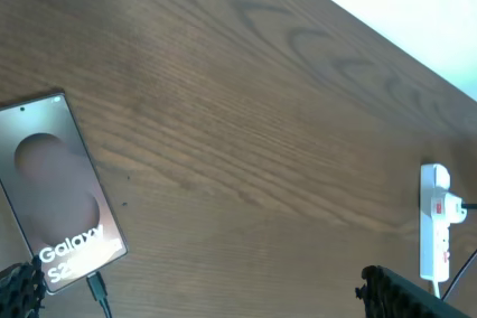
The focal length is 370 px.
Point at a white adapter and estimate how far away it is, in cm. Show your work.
Position in the image: (443, 212)
Endpoints: (443, 166), (443, 280)
Span in pixels = 280 - 166 = 114 px
Physical span ≈ 20.2 cm
Depth = focal length · physical span / span in pixels = 370 · 20.2 / 114 = 65.6 cm
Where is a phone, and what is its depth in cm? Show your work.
Position in the image: (37, 151)
Endpoints: (17, 104), (88, 273)
Span in pixels = √((88 - 17)² + (273 - 104)²) = 183 px
Physical span ≈ 16.1 cm
Depth = focal length · physical span / span in pixels = 370 · 16.1 / 183 = 32.6 cm
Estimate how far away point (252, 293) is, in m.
0.434
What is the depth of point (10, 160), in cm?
30.4
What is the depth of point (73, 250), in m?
0.322
